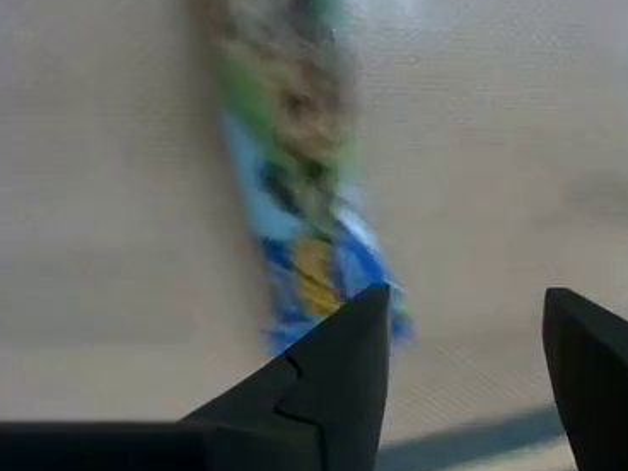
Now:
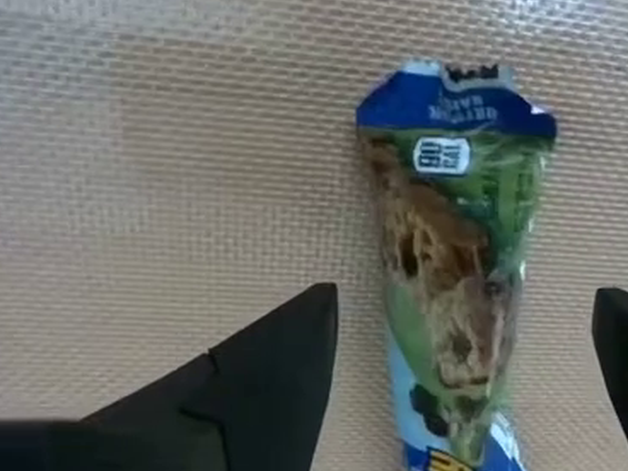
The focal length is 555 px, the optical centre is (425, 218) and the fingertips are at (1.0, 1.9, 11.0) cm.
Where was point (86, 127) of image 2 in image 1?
out of view
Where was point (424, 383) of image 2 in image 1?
[265, 155]
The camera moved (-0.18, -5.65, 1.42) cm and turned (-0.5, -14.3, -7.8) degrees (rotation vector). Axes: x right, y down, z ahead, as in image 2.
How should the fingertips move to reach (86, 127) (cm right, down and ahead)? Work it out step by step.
In image 1: out of view, so can't triangulate
Estimated depth ≈ 12.4 cm
Right of the camera = (x - centre x) · depth / focal length = (86 - 425) · 12.4 / 555 = -7.6 cm
Down from the camera = (y - centre y) · depth / focal length = (127 - 218) · 12.4 / 555 = -2.0 cm
From the fingertips = (right, down, depth) - fingertips = (-7.6, -2.0, 12.4) - (1.0, 1.9, 11.0) = (-8.6, -3.9, 1.4) cm
Between the fingers? no
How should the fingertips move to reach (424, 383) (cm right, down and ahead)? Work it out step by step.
In image 1: (265, 155)
Lens distortion: small
Without the rotation = (265, 155) rotated by (0.5, 14.3, 7.8) degrees = (417, 141)
Shift in y = 141 - 383 = -242 px
Pixels from centre = 141 - 218 = -77 px
Depth = (focal length · move down - pixels from centre · move ahead) / shift = (555 · (-5.65) - (-77) · 1.42) / (-242) = (-3135.75 - (-109.34)) / (-242) = -3026.41 / (-242) = 12.5 cm
Right of the camera = (x - centre x) · depth / focal length = (424 - 425) · 12.5 / 555 = 0.0 cm
Down from the camera = (y - centre y) · depth / focal length = (383 - 218) · 12.5 / 555 = 3.7 cm
From the fingertips = (right, down, depth) - fingertips = (0.0, 3.7, 12.5) - (1.0, 1.9, 11.0) = (-1.0, 1.8, 1.5) cm
Between the fingers? no
